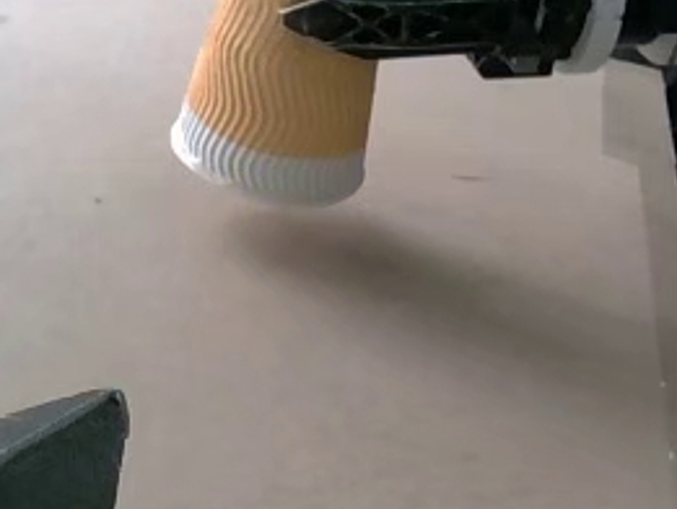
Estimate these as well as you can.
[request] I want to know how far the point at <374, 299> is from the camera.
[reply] 362 millimeters
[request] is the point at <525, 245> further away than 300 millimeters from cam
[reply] Yes
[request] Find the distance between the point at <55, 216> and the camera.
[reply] 368 millimeters
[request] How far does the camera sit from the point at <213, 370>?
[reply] 305 millimeters
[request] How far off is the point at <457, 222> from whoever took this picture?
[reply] 434 millimeters
